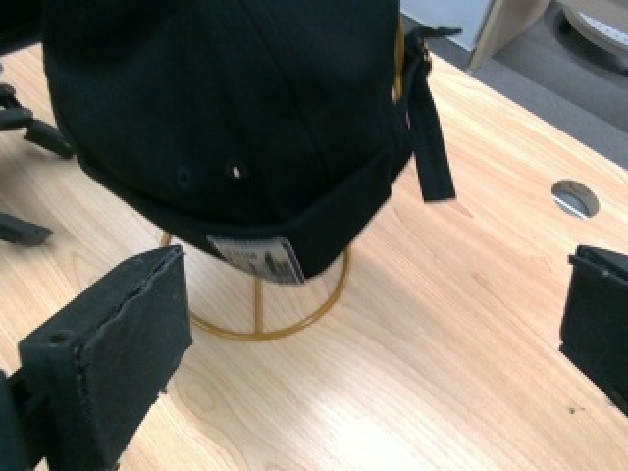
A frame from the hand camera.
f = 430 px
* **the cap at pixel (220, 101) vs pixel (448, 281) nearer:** The cap at pixel (220, 101).
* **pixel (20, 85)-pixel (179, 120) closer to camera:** Pixel (179, 120).
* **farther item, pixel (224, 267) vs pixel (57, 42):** Pixel (224, 267).
